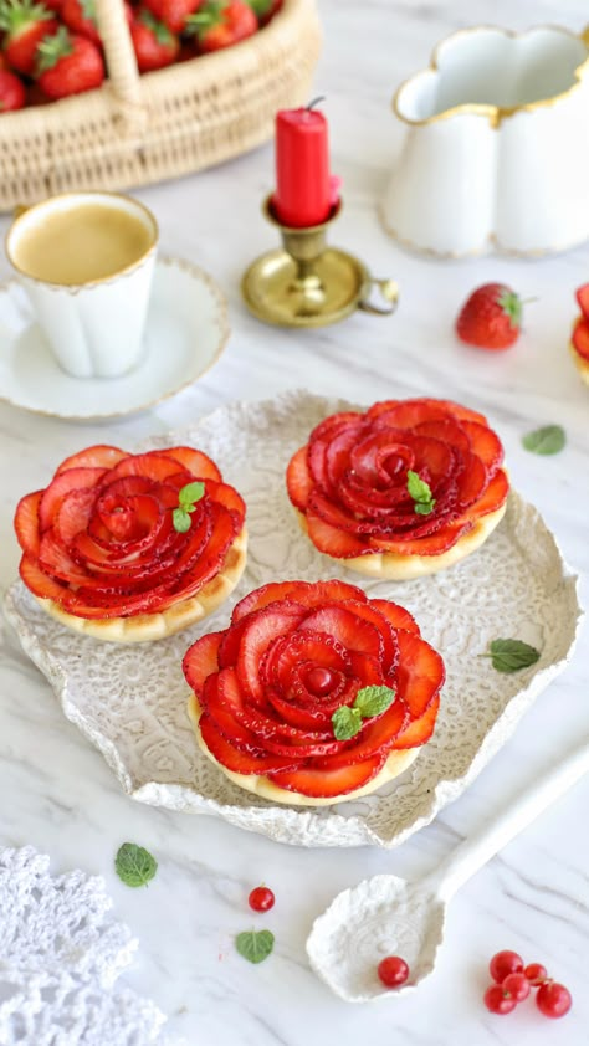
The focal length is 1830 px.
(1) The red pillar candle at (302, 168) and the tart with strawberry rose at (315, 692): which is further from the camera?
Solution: red pillar candle
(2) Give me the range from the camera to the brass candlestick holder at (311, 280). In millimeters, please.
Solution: 977
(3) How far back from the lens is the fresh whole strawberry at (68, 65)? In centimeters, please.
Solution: 100.3
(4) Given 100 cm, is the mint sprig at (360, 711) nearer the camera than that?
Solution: yes
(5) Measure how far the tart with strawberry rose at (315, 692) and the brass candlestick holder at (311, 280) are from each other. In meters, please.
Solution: 0.311
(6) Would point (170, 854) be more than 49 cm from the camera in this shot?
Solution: yes
